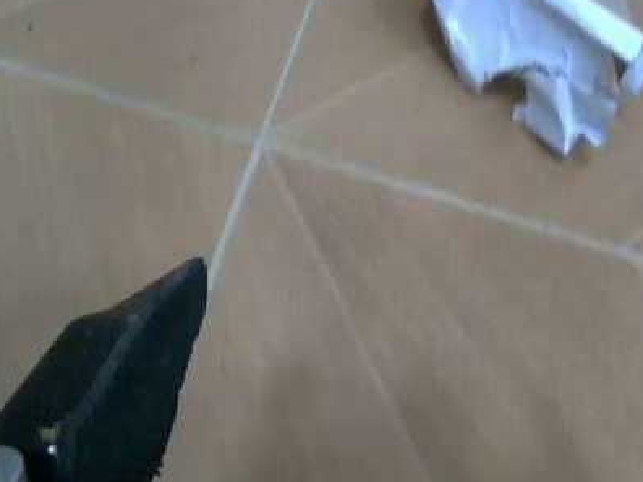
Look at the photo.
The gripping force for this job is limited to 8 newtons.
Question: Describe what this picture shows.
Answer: A dark gripper finger reaches in from the lower left over a tan tiled floor with pale lines, and a crumpled white piece of paper lies at the upper right.

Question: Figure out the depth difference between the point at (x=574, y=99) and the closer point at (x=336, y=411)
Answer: 0.041 metres

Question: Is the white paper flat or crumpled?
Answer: The white paper is crumpled.

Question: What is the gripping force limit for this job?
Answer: 8 newtons

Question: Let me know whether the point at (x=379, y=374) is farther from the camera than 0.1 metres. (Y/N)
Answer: Y

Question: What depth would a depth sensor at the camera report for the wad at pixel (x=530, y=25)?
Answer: 0.287 metres

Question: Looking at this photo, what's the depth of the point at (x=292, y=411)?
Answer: 0.241 metres

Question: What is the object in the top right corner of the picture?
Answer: It looks like a crumpled piece of white paper.

